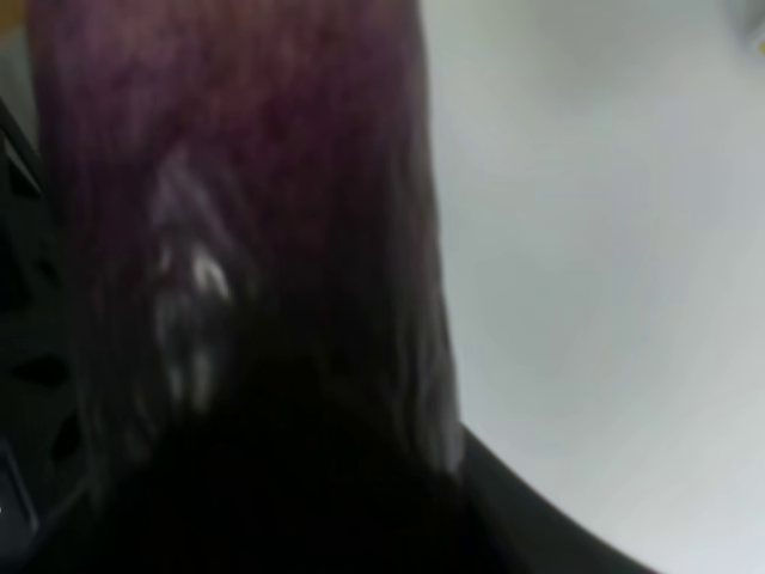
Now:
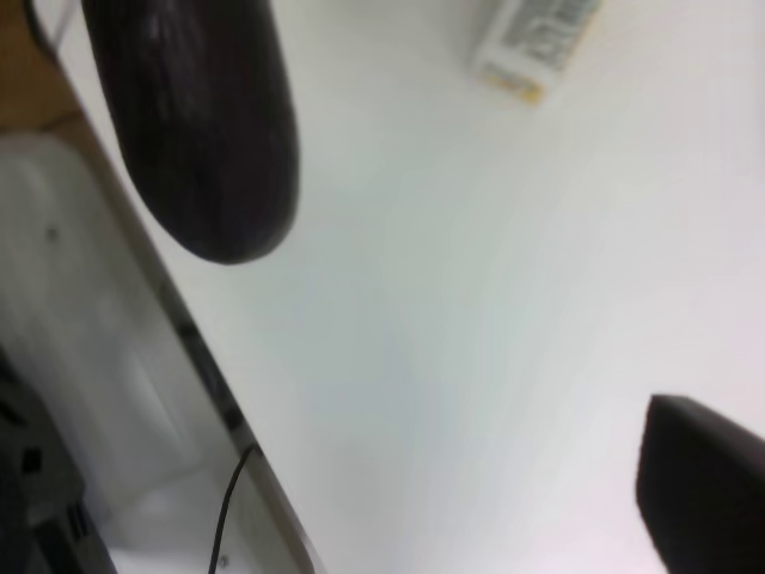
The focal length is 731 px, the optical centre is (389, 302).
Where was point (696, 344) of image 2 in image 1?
out of view
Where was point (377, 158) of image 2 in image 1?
[629, 146]
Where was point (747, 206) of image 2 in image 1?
out of view
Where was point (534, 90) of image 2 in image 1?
out of view
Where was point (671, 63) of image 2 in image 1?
out of view
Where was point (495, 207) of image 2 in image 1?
out of view
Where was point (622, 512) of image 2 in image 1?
out of view
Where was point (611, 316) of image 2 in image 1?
out of view
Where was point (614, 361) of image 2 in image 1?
out of view
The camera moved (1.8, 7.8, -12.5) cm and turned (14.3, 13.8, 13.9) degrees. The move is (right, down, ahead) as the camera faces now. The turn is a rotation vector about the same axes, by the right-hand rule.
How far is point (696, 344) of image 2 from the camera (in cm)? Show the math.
In image 1: out of view, so can't triangulate
Depth by eye: about 37.9 cm
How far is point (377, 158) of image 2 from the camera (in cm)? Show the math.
In image 1: (629, 146)
Lens distortion: small
Without the rotation = (629, 146) rotated by (-14.3, -13.8, -13.9) degrees = (422, 304)
Shift in y = 304 - 158 = 146 px
Pixels from centre = 304 - 302 = 2 px
Depth = (focal length * move down - pixels from centre * move ahead) / shift = (731 * 7.8 - 2 * (-12.5)) / 146 = (5701.8 - (-25)) / 146 = 5726.8 / 146 = 39.2 cm
